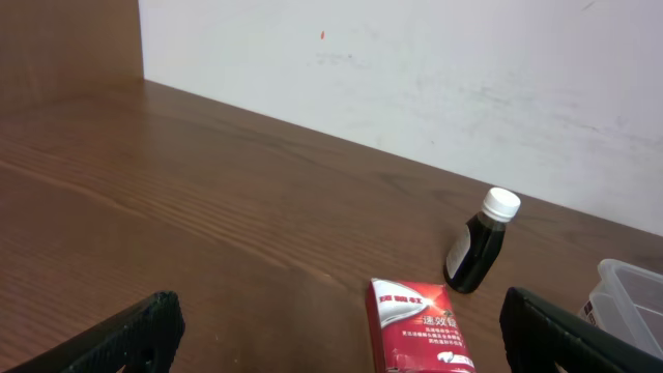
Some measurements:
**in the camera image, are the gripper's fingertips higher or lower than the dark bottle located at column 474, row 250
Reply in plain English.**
In the camera image, the gripper's fingertips appear lower than the dark bottle located at column 474, row 250.

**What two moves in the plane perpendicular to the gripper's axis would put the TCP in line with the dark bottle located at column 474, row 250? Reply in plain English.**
The sideways and vertical offset from the gripper's axis to the dark bottle located at column 474, row 250 is 13.9cm to the right and 12.9cm down.

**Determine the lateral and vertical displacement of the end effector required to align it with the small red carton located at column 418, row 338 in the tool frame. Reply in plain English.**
To center the small red carton located at column 418, row 338 on the tool axis, the gripper moves 6.3cm to the right and 13.8cm down.

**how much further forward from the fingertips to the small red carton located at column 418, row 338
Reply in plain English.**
In the pointing direction, the distance still to close between the jaws and the small red carton located at column 418, row 338 is 10.4cm.

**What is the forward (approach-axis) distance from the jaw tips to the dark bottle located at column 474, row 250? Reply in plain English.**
The approach-axis offset between the TCP and the dark bottle located at column 474, row 250 is 19.9cm.

